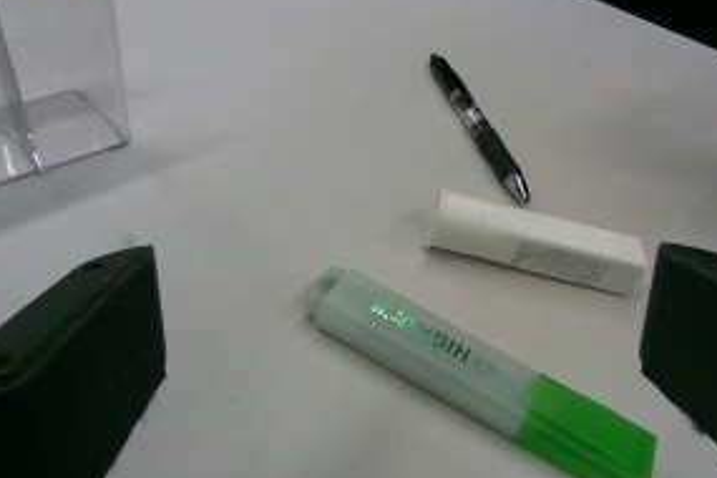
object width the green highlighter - 2 cm
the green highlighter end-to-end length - 12 cm
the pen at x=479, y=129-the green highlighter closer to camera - the green highlighter
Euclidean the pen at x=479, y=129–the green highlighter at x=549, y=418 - 18 cm
